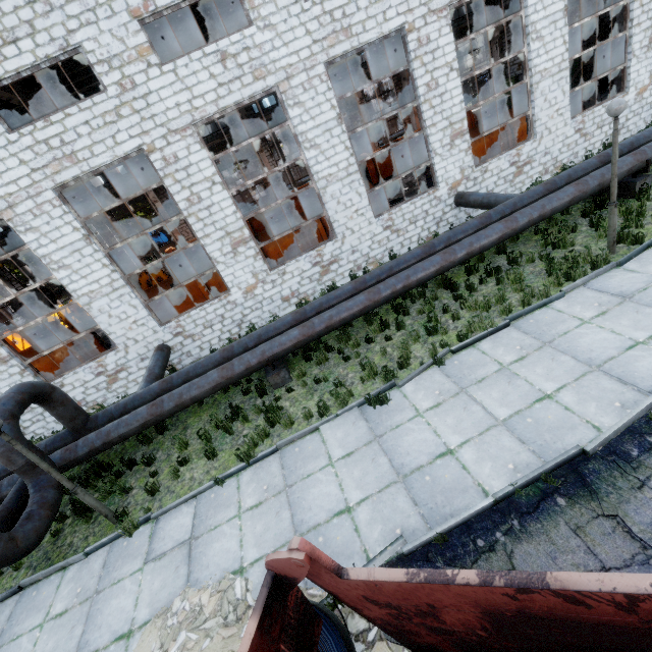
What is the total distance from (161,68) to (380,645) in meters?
13.3

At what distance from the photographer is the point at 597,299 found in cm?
719

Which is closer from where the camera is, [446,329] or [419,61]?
[446,329]

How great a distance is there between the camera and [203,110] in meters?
9.78

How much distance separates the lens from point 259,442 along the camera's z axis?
7660 millimetres

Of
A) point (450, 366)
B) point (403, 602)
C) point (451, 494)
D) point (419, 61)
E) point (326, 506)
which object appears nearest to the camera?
point (403, 602)

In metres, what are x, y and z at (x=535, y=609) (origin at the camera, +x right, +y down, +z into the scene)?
(1.01, 1.37, 1.58)

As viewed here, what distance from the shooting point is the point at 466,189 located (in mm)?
13094

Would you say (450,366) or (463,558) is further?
(450,366)

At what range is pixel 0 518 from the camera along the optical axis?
7.05 m

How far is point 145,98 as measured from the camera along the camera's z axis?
30.6 feet

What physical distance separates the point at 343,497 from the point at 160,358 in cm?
843

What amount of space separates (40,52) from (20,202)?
3912 mm

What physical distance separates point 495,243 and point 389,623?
9.21m

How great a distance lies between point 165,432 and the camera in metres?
9.55

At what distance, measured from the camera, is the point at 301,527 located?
557 cm

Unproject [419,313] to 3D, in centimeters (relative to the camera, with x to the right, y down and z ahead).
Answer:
(267, -36, 934)

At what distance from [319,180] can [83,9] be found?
24.1 ft

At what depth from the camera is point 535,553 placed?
4.09 m

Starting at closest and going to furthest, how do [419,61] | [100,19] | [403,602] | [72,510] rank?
[403,602] → [72,510] → [100,19] → [419,61]

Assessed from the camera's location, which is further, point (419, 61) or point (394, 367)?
point (419, 61)

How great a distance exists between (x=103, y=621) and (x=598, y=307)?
11.2 m

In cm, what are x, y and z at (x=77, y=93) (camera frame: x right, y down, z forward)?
(-1266, -1188, 1664)
